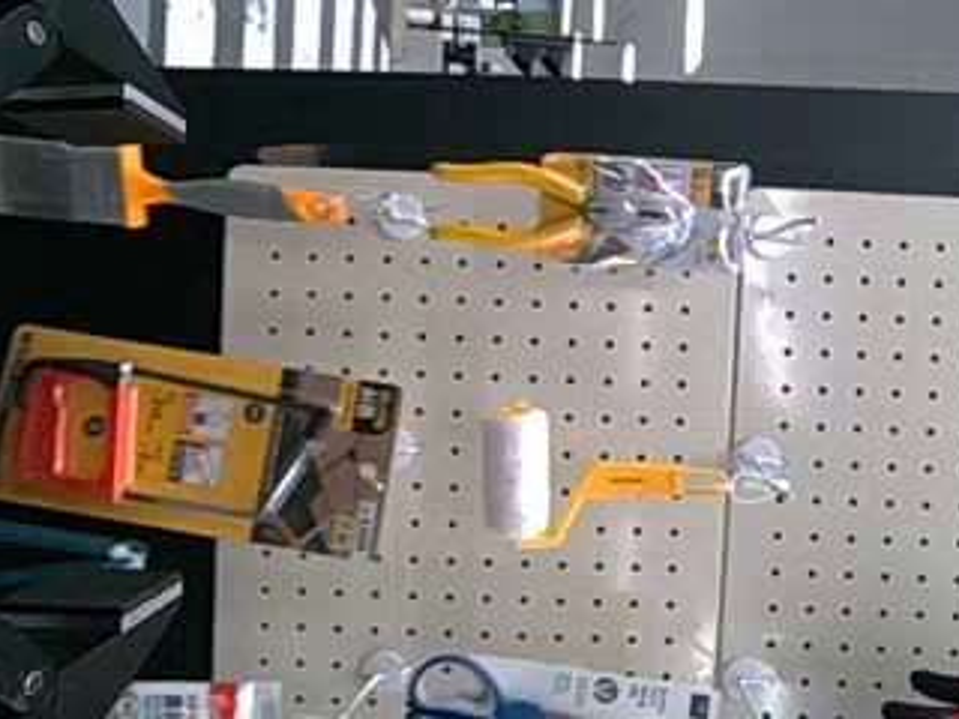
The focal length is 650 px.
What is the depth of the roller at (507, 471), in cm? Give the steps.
Real size ≈ 4.1 cm
Endpoints: (483, 471), (549, 471)
Size in the image = 549 - 483 = 66 px
Distance = focal length * real size / size in the image = 650 * 4.1 / 66 = 40.4 cm
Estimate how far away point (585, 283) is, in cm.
50.2
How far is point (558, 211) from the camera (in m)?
0.41
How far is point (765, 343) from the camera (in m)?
0.50
